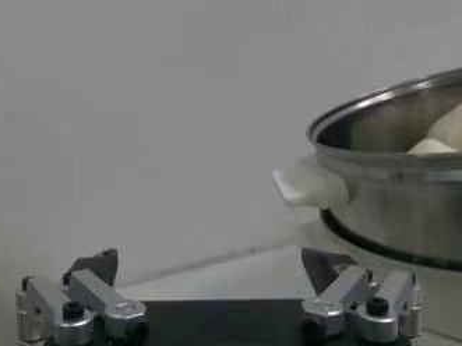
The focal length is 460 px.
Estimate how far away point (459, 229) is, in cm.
26.3
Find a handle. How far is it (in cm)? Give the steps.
Pixel: (311, 187)
Opposite edges: (284, 199), (336, 175)
Apparent size = √((336 − 284)² + (199 − 175)²) = 57 px
Real size ≈ 4.2 cm
Depth = focal length × real size ÷ apparent size = 460 × 4.2 ÷ 57 = 33.9 cm
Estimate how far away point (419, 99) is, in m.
0.475
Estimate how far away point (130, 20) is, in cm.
64.1
